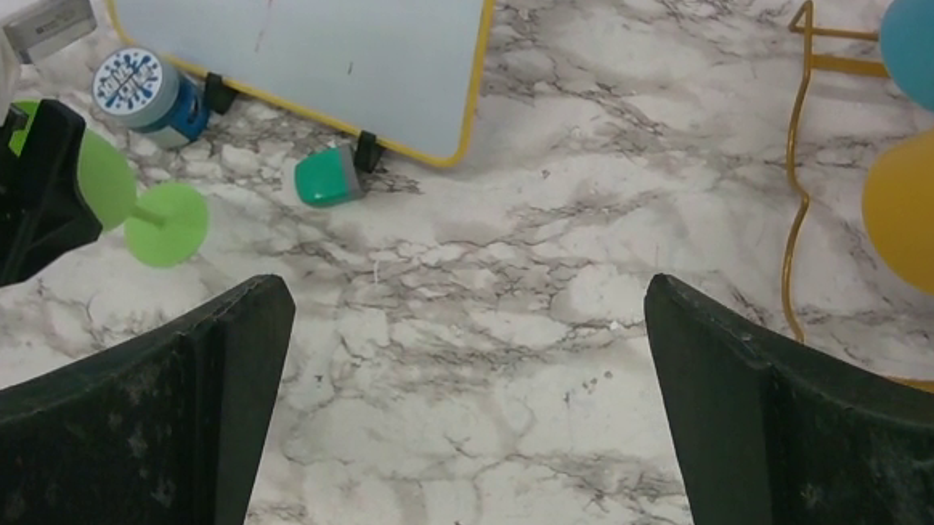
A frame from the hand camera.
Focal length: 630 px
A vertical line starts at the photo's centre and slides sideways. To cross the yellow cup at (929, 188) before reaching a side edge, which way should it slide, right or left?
right

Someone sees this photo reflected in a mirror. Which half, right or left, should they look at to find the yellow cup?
left

